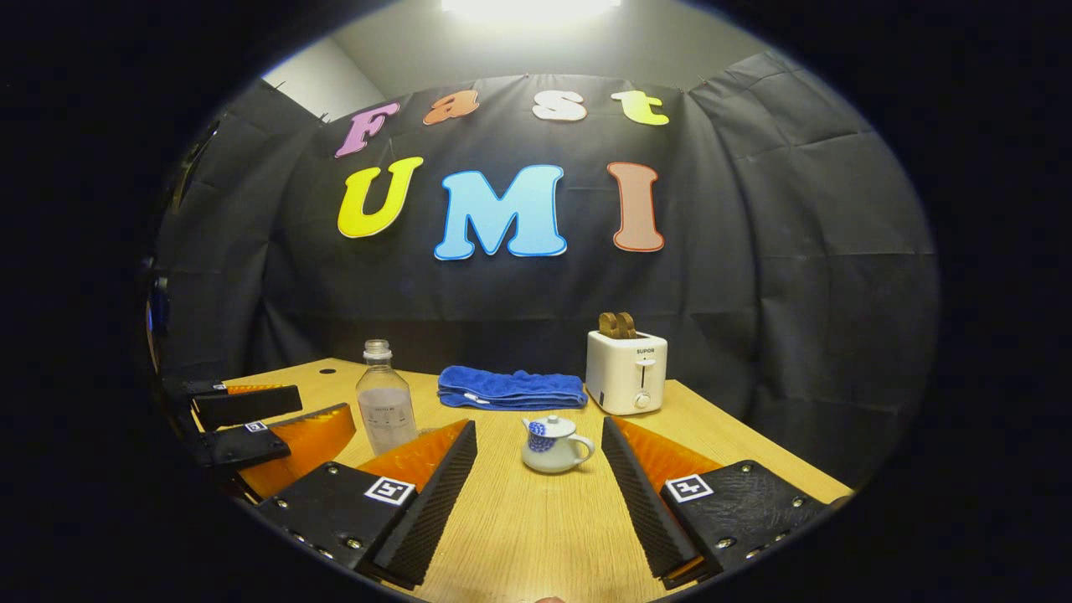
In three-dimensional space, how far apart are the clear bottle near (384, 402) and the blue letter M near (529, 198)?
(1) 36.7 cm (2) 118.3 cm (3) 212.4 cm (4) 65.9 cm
4
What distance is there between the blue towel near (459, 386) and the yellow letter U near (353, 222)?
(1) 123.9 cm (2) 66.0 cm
2
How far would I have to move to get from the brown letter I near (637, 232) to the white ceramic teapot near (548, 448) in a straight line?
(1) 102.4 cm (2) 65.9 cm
2
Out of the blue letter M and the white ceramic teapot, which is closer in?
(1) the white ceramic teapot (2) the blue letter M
1
